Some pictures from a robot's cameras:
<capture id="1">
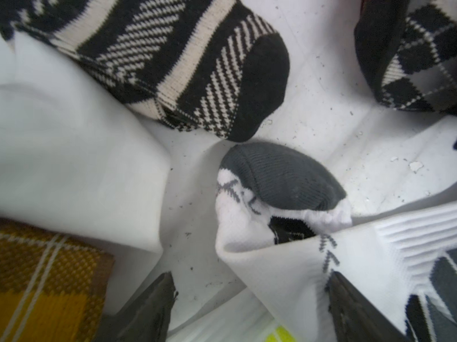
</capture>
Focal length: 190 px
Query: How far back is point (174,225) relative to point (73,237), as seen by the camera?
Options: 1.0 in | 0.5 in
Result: 1.0 in
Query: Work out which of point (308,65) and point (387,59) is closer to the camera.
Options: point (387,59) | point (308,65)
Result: point (387,59)
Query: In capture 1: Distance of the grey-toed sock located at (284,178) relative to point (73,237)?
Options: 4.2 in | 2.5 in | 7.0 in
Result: 4.2 in
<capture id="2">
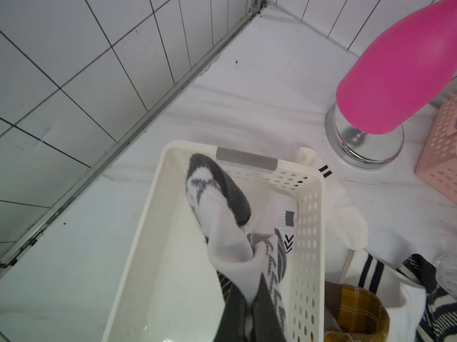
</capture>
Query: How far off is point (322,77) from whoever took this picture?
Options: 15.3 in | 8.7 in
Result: 15.3 in
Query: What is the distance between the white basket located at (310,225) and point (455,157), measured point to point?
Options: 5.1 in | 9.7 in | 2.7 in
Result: 9.7 in
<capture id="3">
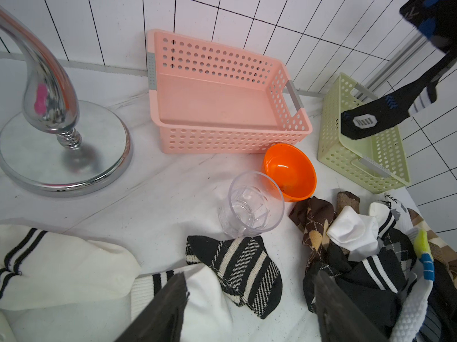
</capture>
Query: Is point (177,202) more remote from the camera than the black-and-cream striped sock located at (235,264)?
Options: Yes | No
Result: Yes
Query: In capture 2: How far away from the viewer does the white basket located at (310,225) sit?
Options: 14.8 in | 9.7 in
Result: 9.7 in
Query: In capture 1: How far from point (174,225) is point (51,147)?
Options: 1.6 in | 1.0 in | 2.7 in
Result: 2.7 in
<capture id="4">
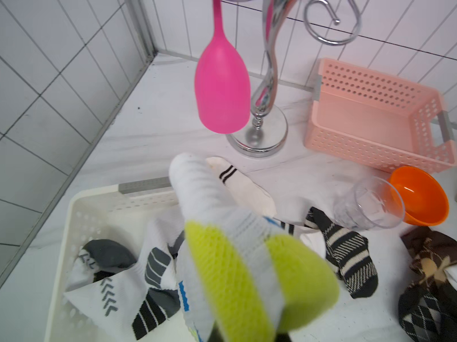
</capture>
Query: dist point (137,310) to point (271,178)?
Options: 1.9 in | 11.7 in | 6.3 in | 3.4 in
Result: 11.7 in
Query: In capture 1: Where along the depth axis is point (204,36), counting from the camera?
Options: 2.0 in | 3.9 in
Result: 3.9 in
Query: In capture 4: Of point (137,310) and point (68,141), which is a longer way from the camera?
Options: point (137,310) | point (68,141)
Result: point (68,141)
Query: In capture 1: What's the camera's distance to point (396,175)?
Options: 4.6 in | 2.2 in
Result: 4.6 in
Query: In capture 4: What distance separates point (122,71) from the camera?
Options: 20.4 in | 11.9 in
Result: 20.4 in
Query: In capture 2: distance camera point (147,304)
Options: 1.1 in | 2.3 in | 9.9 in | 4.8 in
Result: 9.9 in
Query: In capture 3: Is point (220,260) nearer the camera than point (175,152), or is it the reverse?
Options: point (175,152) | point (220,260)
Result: point (220,260)
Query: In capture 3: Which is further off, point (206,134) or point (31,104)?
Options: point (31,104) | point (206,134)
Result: point (206,134)
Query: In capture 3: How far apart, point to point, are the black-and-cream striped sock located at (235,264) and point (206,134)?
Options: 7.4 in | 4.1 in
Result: 7.4 in
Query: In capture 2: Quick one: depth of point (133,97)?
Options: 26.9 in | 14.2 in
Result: 14.2 in
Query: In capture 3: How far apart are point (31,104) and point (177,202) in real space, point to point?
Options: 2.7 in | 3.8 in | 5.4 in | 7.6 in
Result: 7.6 in
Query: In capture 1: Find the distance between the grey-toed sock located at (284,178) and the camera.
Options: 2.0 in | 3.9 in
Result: 3.9 in
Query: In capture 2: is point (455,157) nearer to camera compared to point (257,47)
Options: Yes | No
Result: Yes
